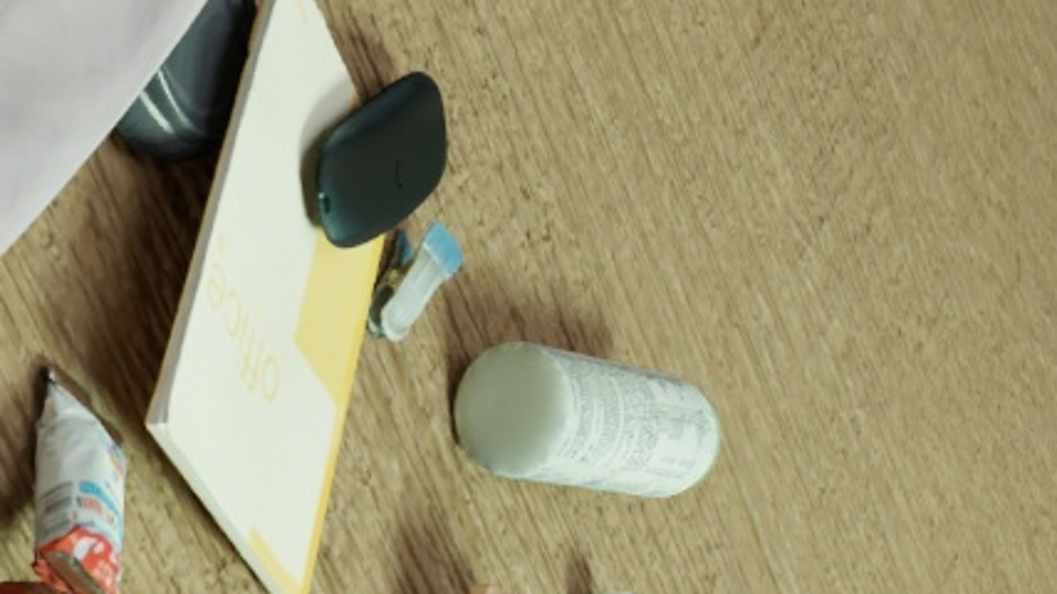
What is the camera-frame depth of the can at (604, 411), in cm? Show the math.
Opposite edges: (452, 397), (721, 448)
Physical span across the line of sight ~ 12.1 cm
Span in pixels = sqrt((721 - 452)**2 + (448 - 397)**2) = 274 px
Focal length ~ 2270 px
Distance = focal length * physical span / span in pixels = 2270 * 12.1 / 274 = 100.2 cm
